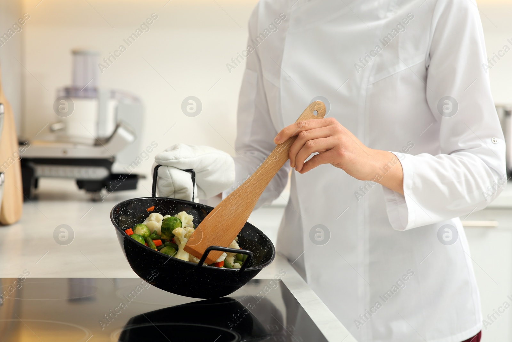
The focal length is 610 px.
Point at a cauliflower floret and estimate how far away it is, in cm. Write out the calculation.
Pixel: (182, 241)
Opposite edges: (181, 259), (182, 227)
Span in pixels = sqrt((182 - 181)**2 + (259 - 227)**2) = 32 px
Real span ~ 4.6 cm
Depth = focal length * real span / span in pixels = 610 * 4.6 / 32 = 87.7 cm
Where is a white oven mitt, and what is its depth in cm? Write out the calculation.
Pixel: (203, 166)
Opposite edges: (152, 168), (233, 170)
Span in pixels = sqrt((233 - 152)**2 + (170 - 168)**2) = 81 px
Real span ~ 13.3 cm
Depth = focal length * real span / span in pixels = 610 * 13.3 / 81 = 100.2 cm
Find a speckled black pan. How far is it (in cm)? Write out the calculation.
Pixel: (179, 268)
Opposite edges: (111, 220), (256, 274)
Span in pixels = sqrt((256 - 111)**2 + (274 - 220)**2) = 155 px
Real span ~ 20.7 cm
Depth = focal length * real span / span in pixels = 610 * 20.7 / 155 = 81.5 cm
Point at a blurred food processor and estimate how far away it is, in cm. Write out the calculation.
Pixel: (87, 135)
Opposite edges: (31, 197), (98, 53)
Span in pixels = sqrt((98 - 31)**2 + (197 - 53)**2) = 159 px
Real span ~ 47.4 cm
Depth = focal length * real span / span in pixels = 610 * 47.4 / 159 = 181.8 cm
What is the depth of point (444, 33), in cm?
96.6
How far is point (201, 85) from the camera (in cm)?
222.7
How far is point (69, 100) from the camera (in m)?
2.011
